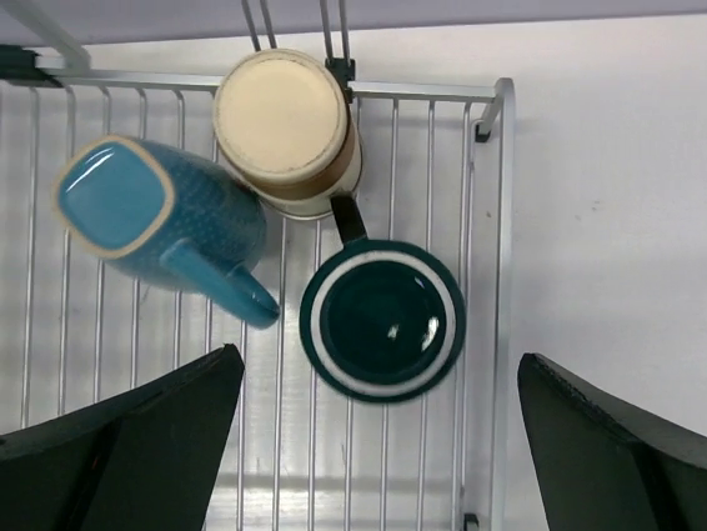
Operator: If the tan-brown cup is to end up where the light-blue mug at [151, 206] is now, must it go left or right in the camera view?
Robot: left
Operator: If I put my fingers on the left side of the light-blue mug at [151, 206], from the camera's view, are they between the light-blue mug at [151, 206] and the tan-brown cup?
Robot: no
